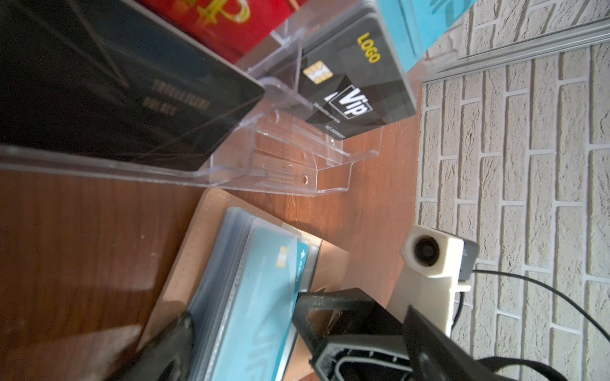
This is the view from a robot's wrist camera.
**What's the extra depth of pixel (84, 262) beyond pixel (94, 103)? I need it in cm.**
2.1 cm

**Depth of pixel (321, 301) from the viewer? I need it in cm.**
15.1 cm

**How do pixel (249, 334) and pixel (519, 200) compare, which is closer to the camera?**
pixel (249, 334)

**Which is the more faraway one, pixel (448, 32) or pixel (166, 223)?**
pixel (448, 32)

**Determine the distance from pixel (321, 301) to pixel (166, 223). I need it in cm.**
11.0 cm

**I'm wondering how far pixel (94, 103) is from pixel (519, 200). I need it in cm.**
78.1 cm

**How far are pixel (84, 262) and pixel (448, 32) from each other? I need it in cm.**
22.2 cm

